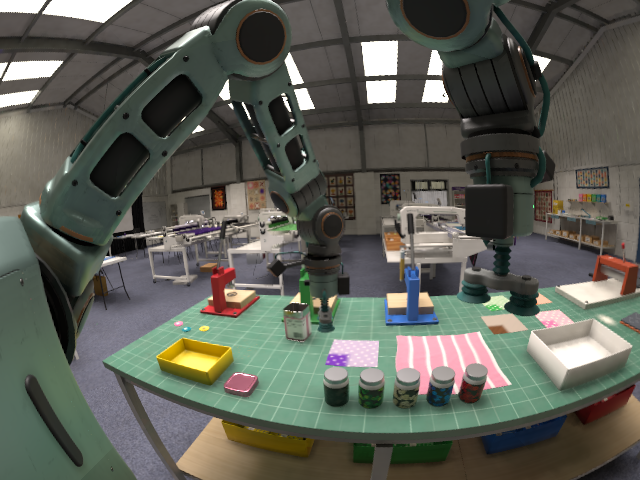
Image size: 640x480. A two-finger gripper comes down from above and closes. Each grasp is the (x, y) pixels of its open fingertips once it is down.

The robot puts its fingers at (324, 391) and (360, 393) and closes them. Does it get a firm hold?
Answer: No

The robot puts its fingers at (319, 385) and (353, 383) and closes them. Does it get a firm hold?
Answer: Yes

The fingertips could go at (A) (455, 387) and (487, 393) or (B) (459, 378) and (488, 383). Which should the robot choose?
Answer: B

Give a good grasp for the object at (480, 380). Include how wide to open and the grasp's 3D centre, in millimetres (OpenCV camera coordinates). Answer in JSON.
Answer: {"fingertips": [[458, 378], [489, 383]], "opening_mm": 76, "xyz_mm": [346, 317, 464]}

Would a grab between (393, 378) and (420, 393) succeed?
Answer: Yes

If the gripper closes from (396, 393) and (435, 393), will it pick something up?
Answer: No

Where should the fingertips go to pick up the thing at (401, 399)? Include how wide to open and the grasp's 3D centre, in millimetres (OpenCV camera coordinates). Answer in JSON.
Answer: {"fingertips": [[390, 384], [423, 386]], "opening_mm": 75, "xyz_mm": [191, 321, 498]}

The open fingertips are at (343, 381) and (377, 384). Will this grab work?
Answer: No

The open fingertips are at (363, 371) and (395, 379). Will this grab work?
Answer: No

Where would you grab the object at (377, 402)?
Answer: [[354, 385], [388, 385]]

